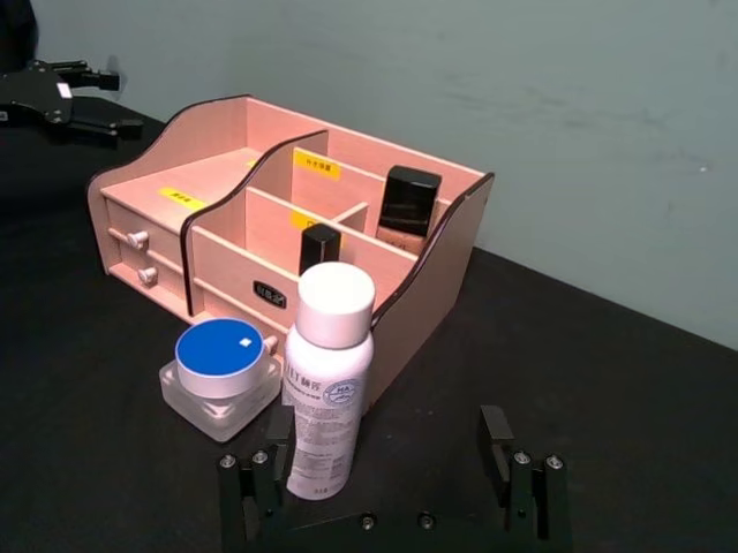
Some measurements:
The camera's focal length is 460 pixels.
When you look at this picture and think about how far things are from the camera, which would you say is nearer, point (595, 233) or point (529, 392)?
point (529, 392)
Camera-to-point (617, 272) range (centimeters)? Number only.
49.4
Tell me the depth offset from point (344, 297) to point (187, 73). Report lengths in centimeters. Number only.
51.0
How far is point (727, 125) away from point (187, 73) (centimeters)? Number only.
70.1
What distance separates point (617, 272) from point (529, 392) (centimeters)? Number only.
21.9
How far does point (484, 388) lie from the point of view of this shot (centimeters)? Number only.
35.8
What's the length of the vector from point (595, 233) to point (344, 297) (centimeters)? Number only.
39.3
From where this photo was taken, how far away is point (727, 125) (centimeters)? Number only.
39.4
